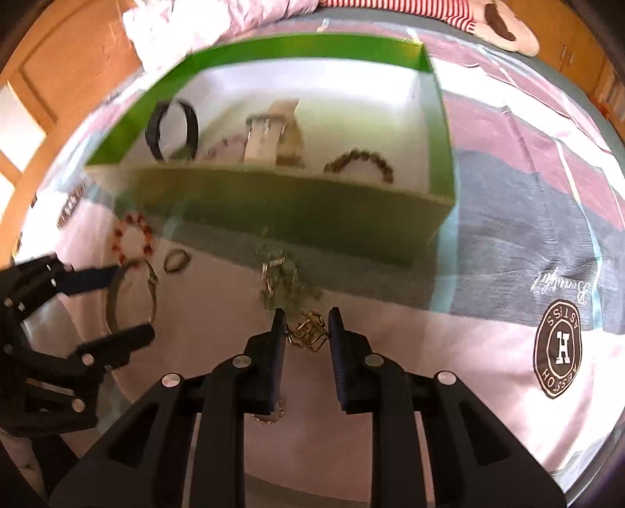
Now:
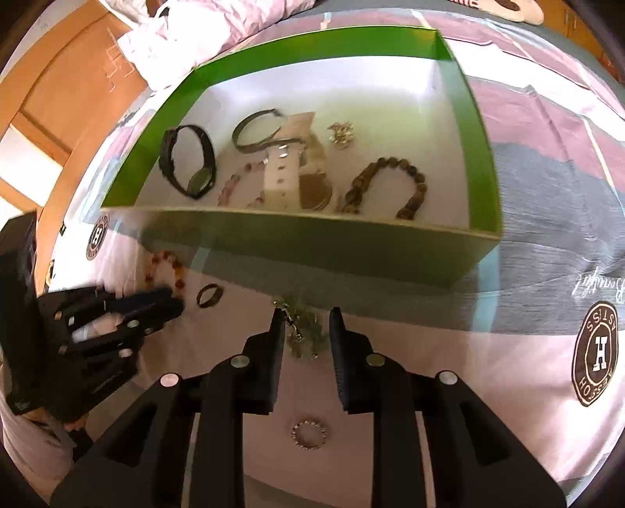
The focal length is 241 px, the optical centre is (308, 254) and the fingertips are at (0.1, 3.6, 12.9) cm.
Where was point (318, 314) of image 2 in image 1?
[278, 276]
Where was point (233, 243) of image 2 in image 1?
[206, 210]
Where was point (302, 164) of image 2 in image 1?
[281, 142]
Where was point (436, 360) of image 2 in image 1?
[394, 337]
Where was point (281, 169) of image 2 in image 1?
[262, 140]
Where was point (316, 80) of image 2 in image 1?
[304, 79]
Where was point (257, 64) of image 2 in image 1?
[252, 56]
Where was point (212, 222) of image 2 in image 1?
[190, 186]
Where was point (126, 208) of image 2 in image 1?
[111, 166]
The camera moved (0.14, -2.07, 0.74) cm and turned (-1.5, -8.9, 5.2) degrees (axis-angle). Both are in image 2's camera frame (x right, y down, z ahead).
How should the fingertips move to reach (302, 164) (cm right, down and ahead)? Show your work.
In image 1: (281, 142)
Lens distortion: too large to triangulate
Depth by eye ≈ 11.6 cm
Right of the camera ≈ -0.3 cm
Down from the camera ≈ -4.6 cm
Offset = (right, down, depth) − fingertips = (-0.3, -4.6, 11.6) − (0.1, 3.6, 12.9) = (-0.4, -8.2, -1.3) cm
Is that point where the fingertips would close? no
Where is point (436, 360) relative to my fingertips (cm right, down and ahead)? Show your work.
In image 1: (394, 337)
Lens distortion: too large to triangulate
Depth by eye ≈ 11.0 cm
Right of the camera ≈ 7.1 cm
Down from the camera ≈ 5.9 cm
Offset = (right, down, depth) − fingertips = (7.1, 5.9, 11.0) − (0.1, 3.6, 12.9) = (7.0, 2.3, -1.9) cm
Is that point where the fingertips would close? no
